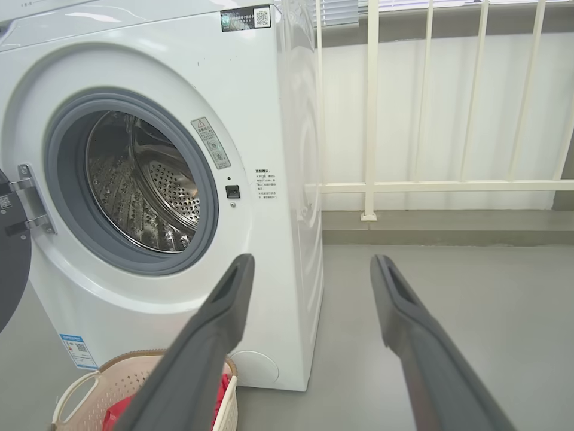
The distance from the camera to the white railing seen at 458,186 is 1276 mm.
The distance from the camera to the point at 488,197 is 1392 mm.
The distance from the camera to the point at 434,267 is 1077 mm.
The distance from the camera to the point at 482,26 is 1070 mm.
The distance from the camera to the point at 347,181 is 1470 mm.
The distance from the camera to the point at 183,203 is 948 mm.
